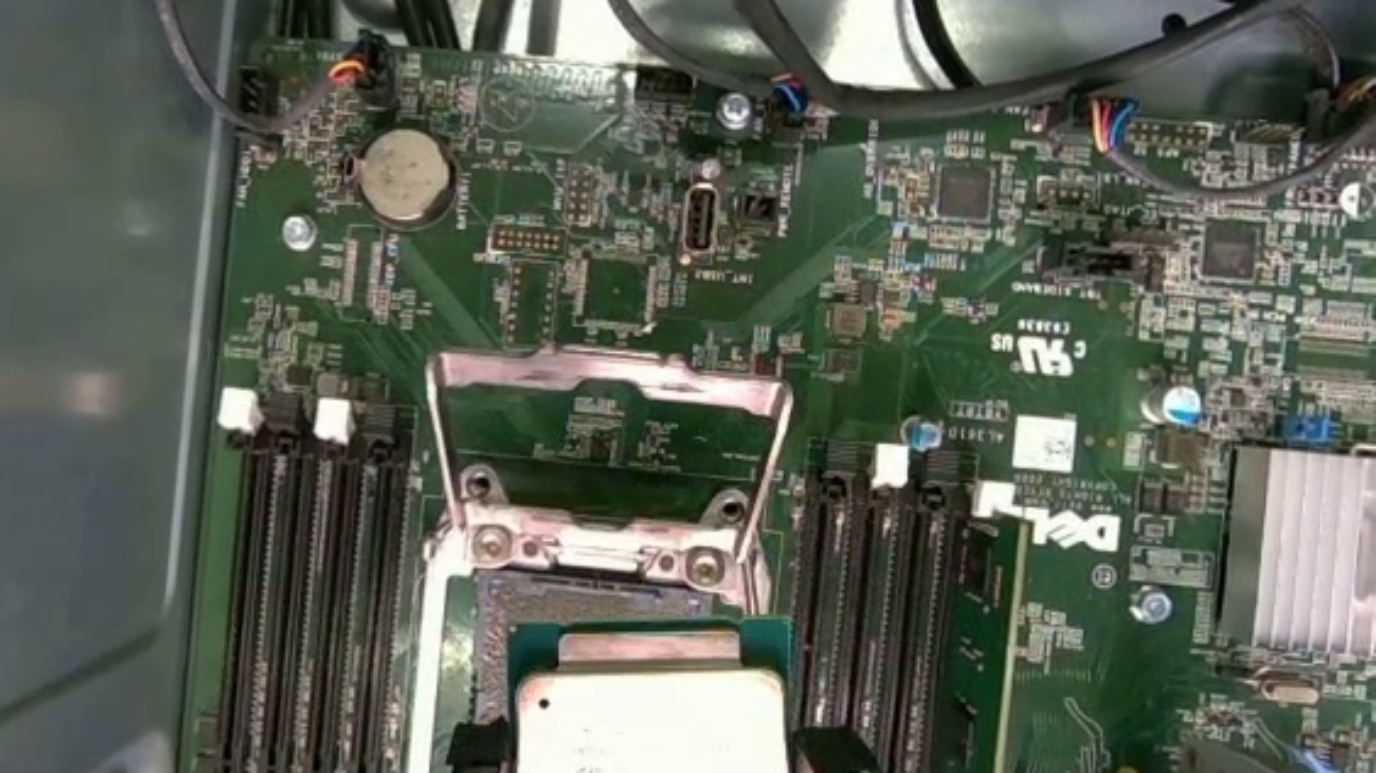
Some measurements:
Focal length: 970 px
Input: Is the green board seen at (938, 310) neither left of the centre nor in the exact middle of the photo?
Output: yes
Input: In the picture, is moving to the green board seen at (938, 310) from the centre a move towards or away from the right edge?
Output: towards
